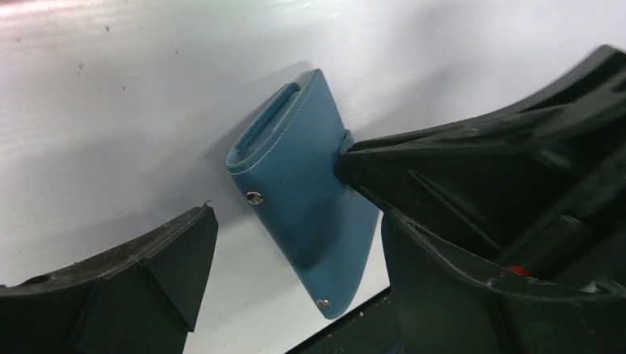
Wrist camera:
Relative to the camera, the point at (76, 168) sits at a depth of 5.4 inches.
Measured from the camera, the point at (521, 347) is 2.2 inches away.
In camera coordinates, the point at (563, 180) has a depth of 5.0 inches.
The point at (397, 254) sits 4.8 inches from the camera.
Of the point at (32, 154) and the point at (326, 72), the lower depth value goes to the point at (32, 154).
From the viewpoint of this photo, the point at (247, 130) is 6.4 inches away.
